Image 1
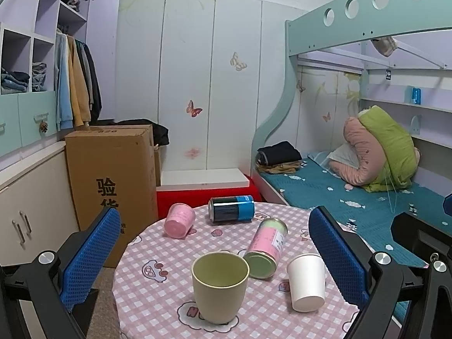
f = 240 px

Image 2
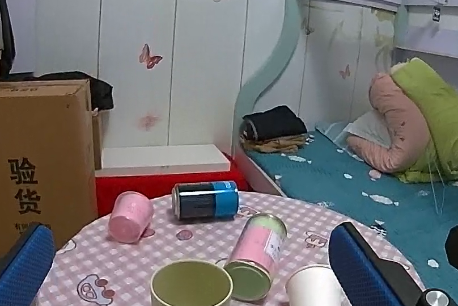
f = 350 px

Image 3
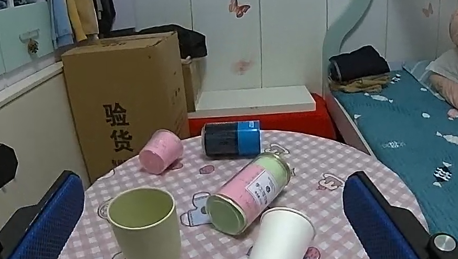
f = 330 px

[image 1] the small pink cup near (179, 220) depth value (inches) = 20.2
